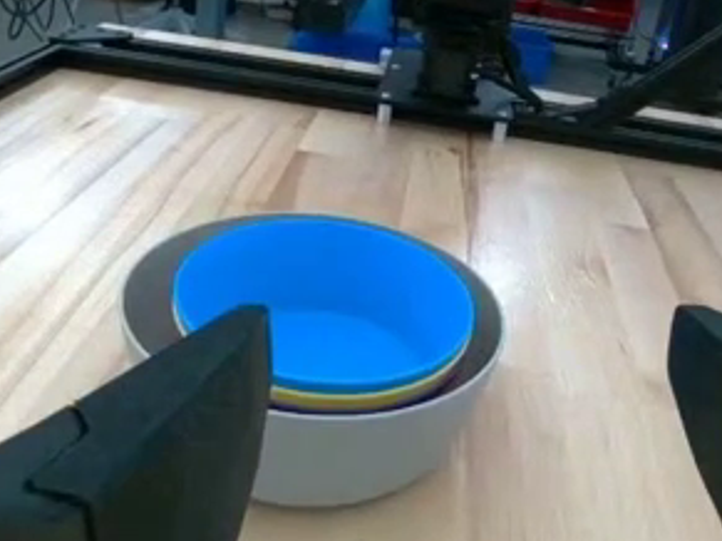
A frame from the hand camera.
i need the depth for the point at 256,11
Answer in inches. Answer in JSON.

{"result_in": 138.9}

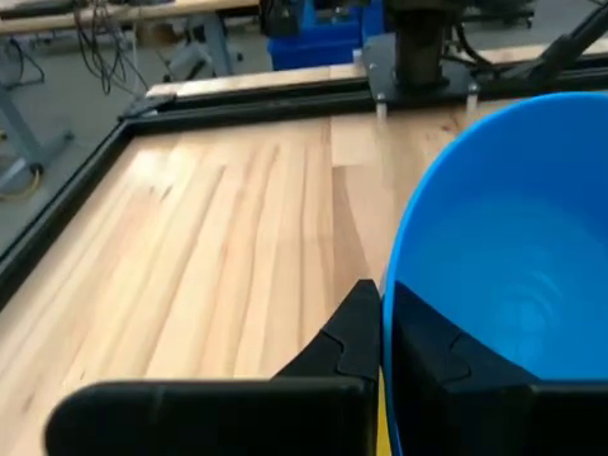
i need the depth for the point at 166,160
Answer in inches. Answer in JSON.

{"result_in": 18.4}

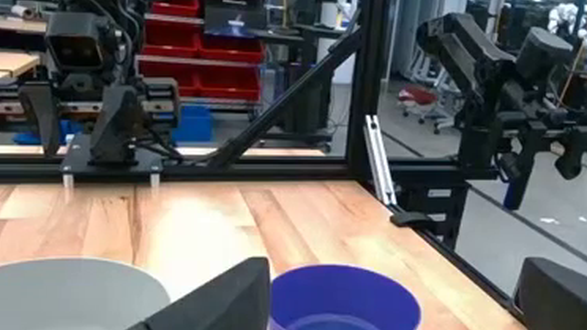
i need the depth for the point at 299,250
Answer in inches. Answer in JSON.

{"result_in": 22.3}

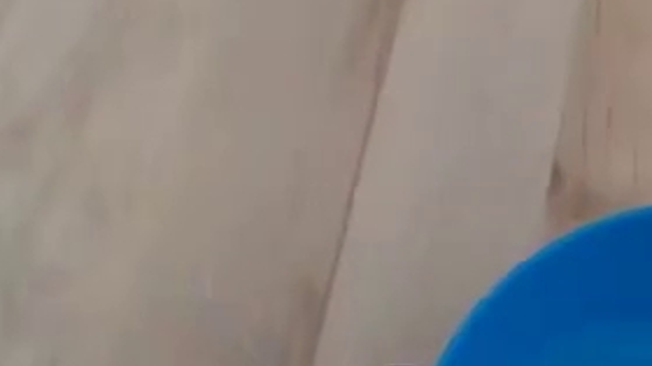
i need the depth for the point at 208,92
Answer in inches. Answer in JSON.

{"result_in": 7.6}

